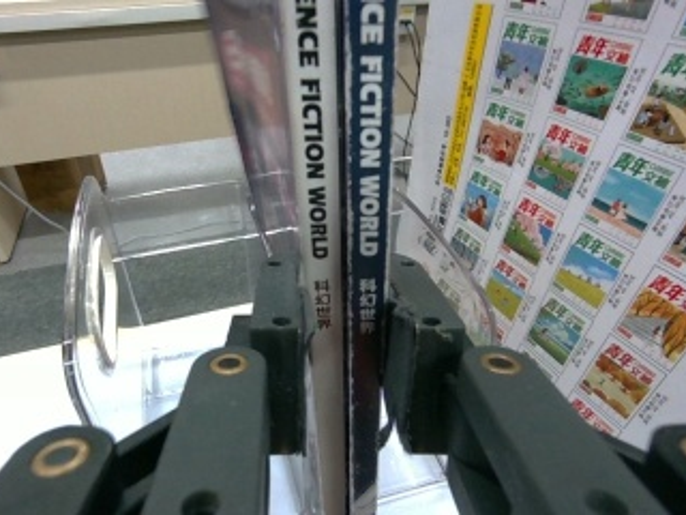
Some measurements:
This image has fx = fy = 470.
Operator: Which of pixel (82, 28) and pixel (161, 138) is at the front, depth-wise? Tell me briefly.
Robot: Pixel (82, 28), by the look of it.
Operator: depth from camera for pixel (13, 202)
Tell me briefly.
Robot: Roughly 1.51 m from the viewpoint.
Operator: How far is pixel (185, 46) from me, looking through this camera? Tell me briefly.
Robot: Approximately 1.25 m.
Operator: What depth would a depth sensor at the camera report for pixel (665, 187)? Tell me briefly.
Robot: Around 0.18 m.
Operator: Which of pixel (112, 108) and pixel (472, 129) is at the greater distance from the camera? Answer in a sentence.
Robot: Pixel (112, 108) sits farther back.
